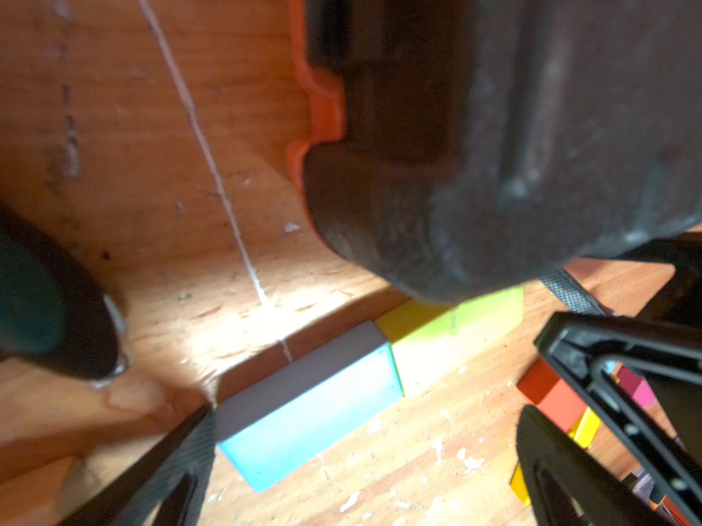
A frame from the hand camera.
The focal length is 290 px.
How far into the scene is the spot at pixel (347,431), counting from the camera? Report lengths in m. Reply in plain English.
About 0.106m.
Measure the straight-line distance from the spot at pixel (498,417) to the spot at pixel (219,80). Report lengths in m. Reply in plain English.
Straight line: 0.207m.
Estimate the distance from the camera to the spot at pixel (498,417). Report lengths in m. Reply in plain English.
The camera is 0.178m from the spot at pixel (498,417).
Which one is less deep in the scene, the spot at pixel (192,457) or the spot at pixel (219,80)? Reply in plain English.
The spot at pixel (219,80) is nearer the lens.
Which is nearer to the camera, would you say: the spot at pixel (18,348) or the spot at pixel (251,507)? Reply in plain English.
That's the spot at pixel (18,348).
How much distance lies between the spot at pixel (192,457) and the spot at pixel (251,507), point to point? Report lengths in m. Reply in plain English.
About 0.051m apart.
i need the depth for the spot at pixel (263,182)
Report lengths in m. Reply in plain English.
It's about 0.078m away.
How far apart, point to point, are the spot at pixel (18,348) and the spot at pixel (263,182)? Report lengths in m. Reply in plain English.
Around 0.054m.
